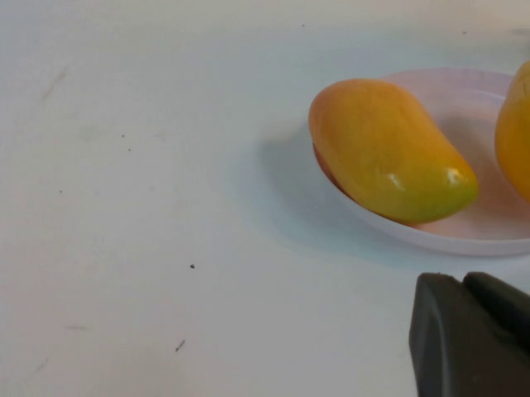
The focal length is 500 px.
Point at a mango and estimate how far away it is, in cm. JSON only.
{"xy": [387, 155], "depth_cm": 26.5}
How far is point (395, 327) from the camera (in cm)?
24.9
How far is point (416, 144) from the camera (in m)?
0.264
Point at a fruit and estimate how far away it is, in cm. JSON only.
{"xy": [512, 131], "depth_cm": 27.1}
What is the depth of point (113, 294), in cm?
27.9
